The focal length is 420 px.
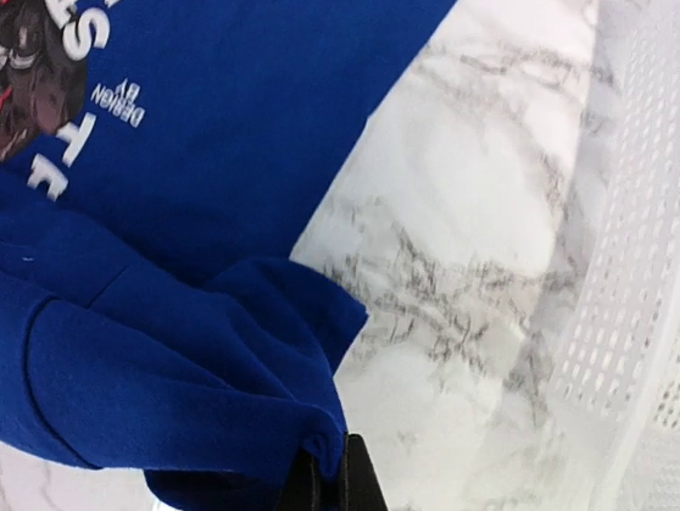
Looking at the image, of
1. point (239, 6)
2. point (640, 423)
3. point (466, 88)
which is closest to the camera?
point (640, 423)

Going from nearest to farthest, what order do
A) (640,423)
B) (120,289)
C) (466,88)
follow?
(640,423) < (120,289) < (466,88)

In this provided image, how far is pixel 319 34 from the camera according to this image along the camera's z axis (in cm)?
20.6

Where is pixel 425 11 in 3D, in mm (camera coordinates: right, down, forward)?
(53, -142, 215)

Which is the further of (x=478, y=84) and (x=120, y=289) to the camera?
(x=478, y=84)

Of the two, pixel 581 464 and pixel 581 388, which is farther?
pixel 581 464

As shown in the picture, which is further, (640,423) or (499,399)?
(499,399)

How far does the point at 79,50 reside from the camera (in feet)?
0.61

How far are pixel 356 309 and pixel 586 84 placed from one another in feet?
0.70

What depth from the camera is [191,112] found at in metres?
0.20

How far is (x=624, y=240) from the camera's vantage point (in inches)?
7.27

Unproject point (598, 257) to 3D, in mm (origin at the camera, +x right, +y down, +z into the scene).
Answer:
(152, 2, 215)

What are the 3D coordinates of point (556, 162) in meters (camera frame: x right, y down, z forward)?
(0.132, -0.055, 0.229)

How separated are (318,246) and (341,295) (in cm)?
2.7

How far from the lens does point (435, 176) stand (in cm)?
21.7

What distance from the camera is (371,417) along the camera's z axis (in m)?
0.21

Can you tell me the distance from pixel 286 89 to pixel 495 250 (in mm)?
141

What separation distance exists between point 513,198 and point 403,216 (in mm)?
68

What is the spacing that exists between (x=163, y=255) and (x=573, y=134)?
0.821 feet

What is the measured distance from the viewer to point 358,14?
0.687 ft

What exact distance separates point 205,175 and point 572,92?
0.756ft

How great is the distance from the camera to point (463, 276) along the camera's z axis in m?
0.22

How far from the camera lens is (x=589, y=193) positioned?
233mm
